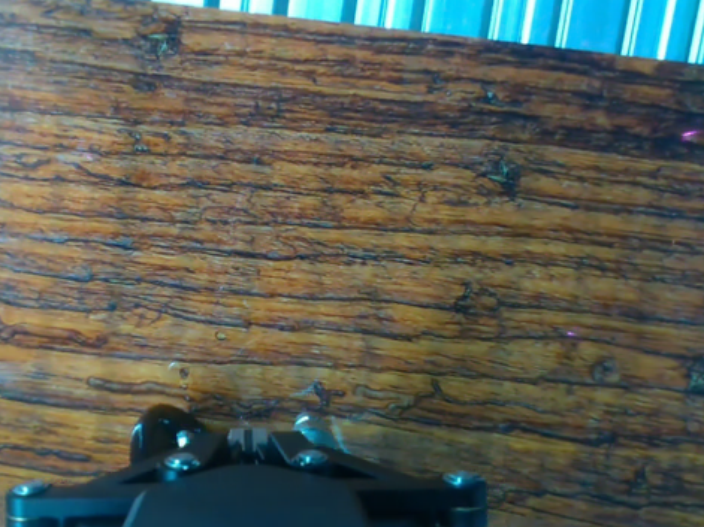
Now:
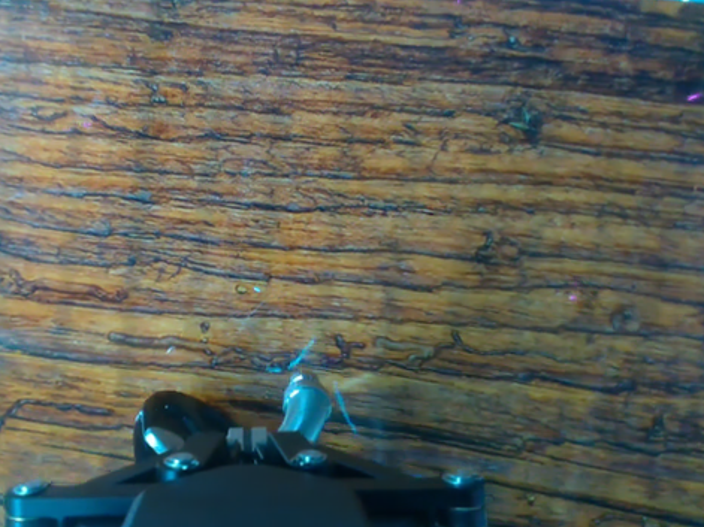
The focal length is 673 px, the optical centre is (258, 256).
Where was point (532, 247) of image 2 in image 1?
[511, 297]
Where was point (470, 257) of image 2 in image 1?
[448, 307]
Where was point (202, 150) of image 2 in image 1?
[183, 197]
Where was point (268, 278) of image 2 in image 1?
[248, 325]
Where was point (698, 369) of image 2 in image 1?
[680, 422]
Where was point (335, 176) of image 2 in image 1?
[315, 225]
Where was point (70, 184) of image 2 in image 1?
[52, 229]
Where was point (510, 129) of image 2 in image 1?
[488, 181]
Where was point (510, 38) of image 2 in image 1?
[488, 93]
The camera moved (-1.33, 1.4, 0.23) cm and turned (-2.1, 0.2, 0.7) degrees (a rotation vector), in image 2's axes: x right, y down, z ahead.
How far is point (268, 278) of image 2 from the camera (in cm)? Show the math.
Match in image 1: (248, 325)
Lens distortion: small
With the camera's turn undone = (248, 325) rotated by (2.1, -0.2, -0.7) degrees = (246, 300)
Shift in x = 246 - 268 = -22 px
Pixels from centre = 246 - 258 = -12 px
Depth = (focal length * move right - pixels from centre * move ahead) / shift = (673 * (-1.33) - (-12) * 0.23) / (-22) = (-895.09 - (-2.76)) / (-22) = -892.33 / (-22) = 40.6 cm
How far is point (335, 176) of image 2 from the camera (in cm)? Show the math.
Match in image 1: (315, 225)
Lens distortion: small
With the camera's turn undone = (315, 225) rotated by (2.1, -0.2, -0.7) degrees = (312, 200)
Shift in y = 200 - 176 = 24 px
Pixels from centre = 200 - 256 = -56 px
Depth = (focal length * move down - pixels from centre * move ahead) / shift = (673 * 1.4 - (-56) * 0.23) / 24 = (942.2 - (-12.88)) / 24 = 955.08 / 24 = 39.8 cm
